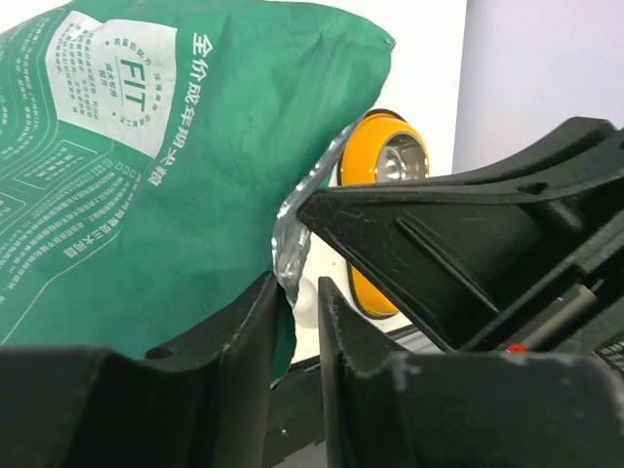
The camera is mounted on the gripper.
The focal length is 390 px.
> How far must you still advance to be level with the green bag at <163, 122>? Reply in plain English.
5.0 centimetres in the pointing direction.
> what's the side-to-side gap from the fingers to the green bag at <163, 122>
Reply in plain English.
Looks like 5.4 centimetres to the left.
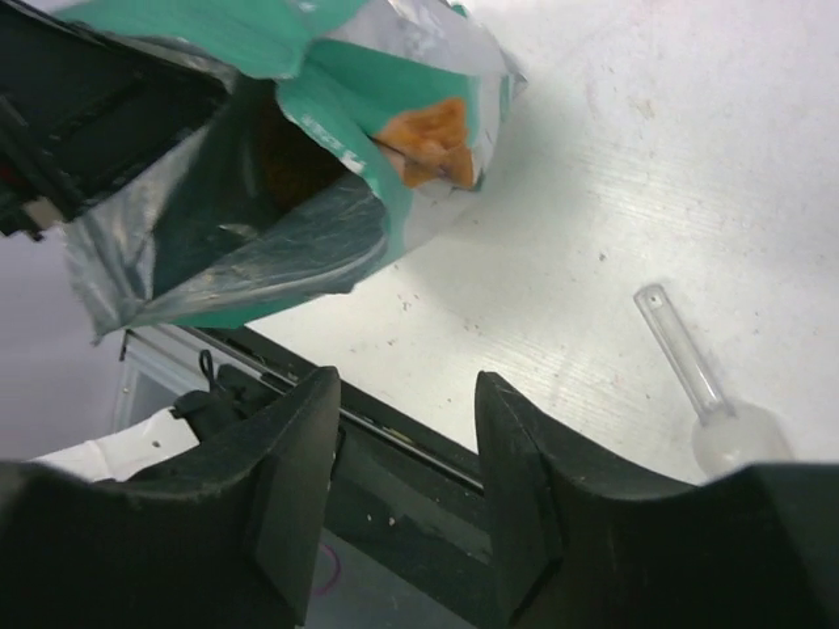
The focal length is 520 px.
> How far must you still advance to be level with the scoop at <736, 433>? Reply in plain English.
11.1 centimetres in the pointing direction.
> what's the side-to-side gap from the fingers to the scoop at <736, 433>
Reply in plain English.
Looks like 26.1 centimetres to the right.
